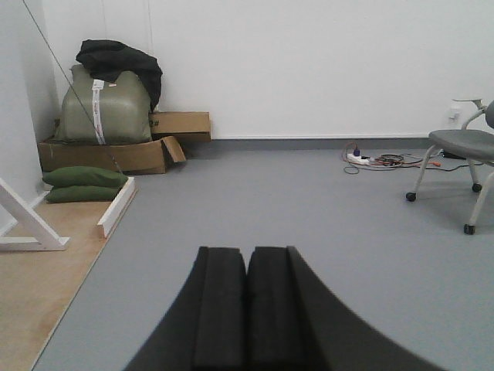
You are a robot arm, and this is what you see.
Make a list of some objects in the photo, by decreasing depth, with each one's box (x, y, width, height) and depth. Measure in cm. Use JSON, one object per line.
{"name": "white power strip", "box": [347, 153, 23, 12], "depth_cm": 305.2}
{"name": "cardboard box", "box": [150, 112, 61, 30], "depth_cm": 293.0}
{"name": "black jacket", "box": [76, 39, 87, 72], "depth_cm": 272.6}
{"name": "cardboard box", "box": [38, 136, 147, 38], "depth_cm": 272.5}
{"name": "large green bag", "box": [54, 65, 97, 80], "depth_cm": 264.3}
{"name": "green cushion", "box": [42, 166, 86, 22], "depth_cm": 226.6}
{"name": "green cushion", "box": [46, 186, 74, 17], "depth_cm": 226.4}
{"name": "gray office chair", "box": [406, 99, 88, 136], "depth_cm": 200.7}
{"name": "white wooden frame", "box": [0, 178, 69, 73], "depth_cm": 176.5}
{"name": "plywood board", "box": [0, 202, 110, 169], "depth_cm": 153.2}

